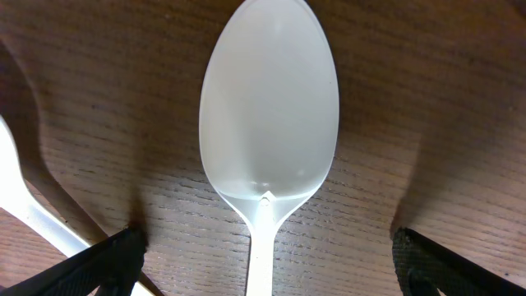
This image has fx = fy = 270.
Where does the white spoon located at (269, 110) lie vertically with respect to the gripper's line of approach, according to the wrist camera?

5.1 centimetres up

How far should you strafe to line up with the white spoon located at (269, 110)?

0.2 centimetres to the right

